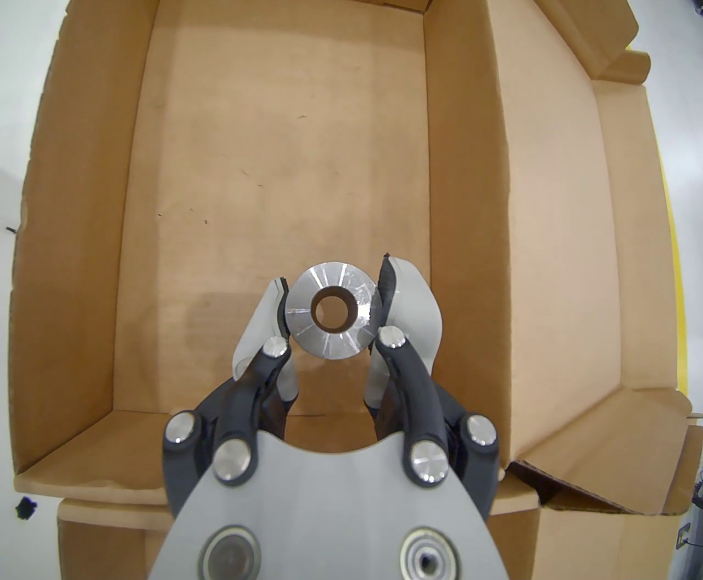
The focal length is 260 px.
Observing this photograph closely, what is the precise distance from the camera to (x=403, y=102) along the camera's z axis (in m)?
0.192

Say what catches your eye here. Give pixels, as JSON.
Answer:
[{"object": "silver metal ring", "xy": [353, 336]}]

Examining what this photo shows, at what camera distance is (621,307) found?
0.226 m

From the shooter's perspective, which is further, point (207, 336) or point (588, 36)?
point (588, 36)

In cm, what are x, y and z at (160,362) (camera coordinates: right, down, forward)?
(-11.3, 5.0, 16.0)

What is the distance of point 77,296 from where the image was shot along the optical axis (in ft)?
0.417

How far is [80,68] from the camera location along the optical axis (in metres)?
0.117

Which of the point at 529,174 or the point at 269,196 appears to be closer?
the point at 529,174

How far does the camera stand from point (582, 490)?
0.101 meters

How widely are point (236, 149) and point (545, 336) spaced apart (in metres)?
0.217

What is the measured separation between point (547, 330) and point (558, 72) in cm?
19.6

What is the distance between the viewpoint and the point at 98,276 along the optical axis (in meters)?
0.142

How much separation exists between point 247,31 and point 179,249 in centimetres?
16.5

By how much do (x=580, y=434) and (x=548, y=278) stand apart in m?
0.092

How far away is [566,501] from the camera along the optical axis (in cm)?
11.3

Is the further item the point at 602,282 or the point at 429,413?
the point at 602,282

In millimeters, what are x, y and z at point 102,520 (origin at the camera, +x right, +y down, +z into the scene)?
(-95, 93, 92)

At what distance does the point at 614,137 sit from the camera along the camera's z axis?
23.6cm
